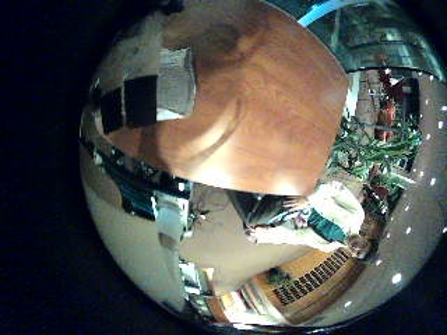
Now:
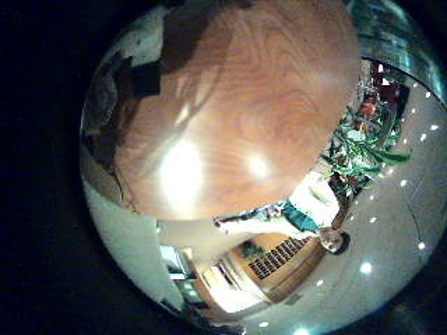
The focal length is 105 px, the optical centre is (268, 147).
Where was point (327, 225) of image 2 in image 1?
[354, 232]
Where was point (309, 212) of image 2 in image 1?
[335, 220]
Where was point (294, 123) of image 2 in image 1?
[297, 133]
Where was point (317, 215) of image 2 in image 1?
[344, 223]
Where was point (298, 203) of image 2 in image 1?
[323, 211]
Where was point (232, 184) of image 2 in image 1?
[268, 166]
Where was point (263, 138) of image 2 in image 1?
[282, 141]
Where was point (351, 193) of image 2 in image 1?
[386, 209]
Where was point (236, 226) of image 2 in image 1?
[265, 234]
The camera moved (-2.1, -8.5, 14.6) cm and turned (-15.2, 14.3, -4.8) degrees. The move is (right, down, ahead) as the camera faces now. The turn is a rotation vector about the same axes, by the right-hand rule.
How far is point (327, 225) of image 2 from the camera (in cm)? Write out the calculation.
Same point in image 1: (354, 232)
Lens distortion: too large to triangulate
Estimated depth ≈ 59.7 cm
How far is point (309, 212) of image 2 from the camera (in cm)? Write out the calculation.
Same point in image 1: (335, 220)
Lens distortion: too large to triangulate
Estimated depth ≈ 60.9 cm
